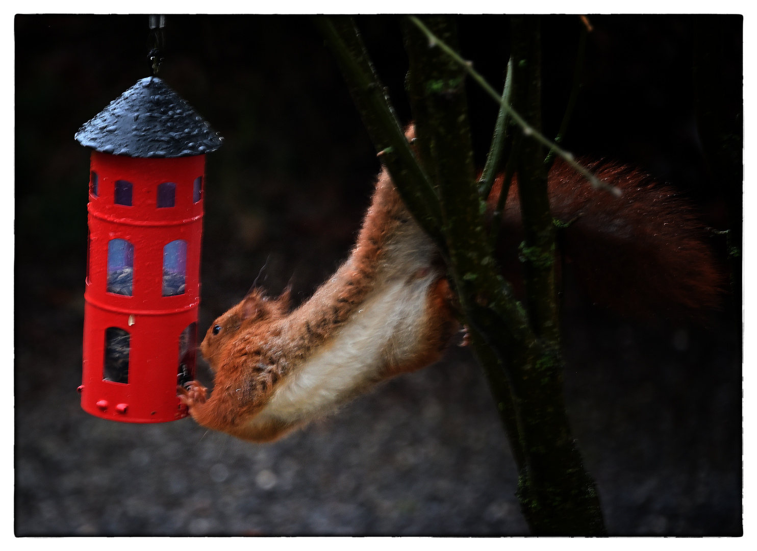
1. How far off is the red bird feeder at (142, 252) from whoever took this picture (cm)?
100.5 centimeters
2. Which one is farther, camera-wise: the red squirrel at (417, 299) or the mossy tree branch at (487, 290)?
the red squirrel
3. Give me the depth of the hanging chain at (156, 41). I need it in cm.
97.9 centimeters
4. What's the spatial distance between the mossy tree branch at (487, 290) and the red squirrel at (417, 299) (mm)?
213 millimeters
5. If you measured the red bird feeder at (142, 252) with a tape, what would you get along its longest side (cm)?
27.3 centimeters
